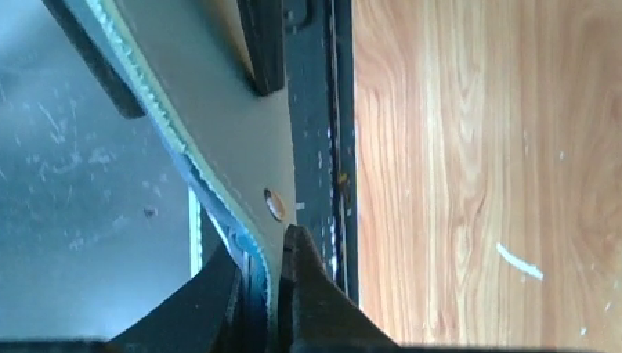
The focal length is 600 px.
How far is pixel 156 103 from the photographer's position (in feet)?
0.280

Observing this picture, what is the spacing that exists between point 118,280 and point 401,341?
258 mm

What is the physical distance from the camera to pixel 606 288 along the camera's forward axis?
0.365 metres

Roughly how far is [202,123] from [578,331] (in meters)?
0.346

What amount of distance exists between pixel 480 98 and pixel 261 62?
0.304m

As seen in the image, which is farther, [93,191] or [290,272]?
[93,191]

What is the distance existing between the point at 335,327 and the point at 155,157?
451 millimetres

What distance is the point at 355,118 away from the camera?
438 millimetres

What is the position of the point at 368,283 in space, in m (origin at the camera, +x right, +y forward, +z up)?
(0.041, 0.428, -0.076)

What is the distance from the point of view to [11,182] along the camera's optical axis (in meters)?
0.589

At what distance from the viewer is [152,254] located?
1.667ft

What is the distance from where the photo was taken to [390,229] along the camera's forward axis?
1.389ft

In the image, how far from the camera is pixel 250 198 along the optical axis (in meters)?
0.104

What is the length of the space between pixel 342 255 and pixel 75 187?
0.272m

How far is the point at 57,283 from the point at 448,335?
14.30 inches

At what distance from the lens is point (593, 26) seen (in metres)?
0.374

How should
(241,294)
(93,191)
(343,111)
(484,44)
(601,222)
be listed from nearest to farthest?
(241,294), (601,222), (484,44), (343,111), (93,191)

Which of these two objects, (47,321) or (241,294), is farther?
(47,321)

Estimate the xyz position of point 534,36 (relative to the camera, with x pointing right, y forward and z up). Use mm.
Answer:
(146, 389, 91)

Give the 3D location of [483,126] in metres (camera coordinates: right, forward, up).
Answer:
(0.115, 0.400, 0.033)

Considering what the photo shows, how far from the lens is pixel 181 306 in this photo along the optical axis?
0.091 m

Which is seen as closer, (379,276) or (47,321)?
(379,276)

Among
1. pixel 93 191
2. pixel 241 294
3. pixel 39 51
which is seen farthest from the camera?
pixel 39 51
